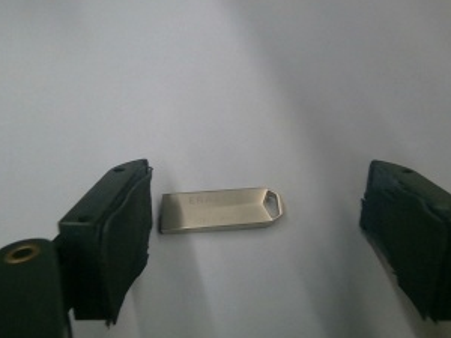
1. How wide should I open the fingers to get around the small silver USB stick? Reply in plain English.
Just about 1.3 cm.
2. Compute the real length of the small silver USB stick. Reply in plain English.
It's 4.0 cm long.
